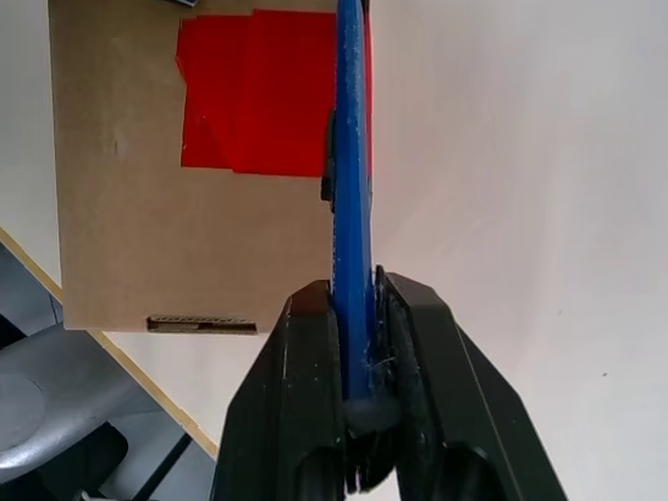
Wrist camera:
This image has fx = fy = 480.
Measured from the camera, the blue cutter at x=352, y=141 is 91 millimeters away.
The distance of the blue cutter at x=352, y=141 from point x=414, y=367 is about 45 millimeters.
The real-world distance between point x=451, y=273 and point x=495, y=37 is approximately 98 millimeters.
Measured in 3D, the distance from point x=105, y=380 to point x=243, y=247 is 317 millimeters.
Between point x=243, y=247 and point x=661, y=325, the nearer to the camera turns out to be point x=243, y=247.
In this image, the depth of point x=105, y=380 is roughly 393 millimeters.
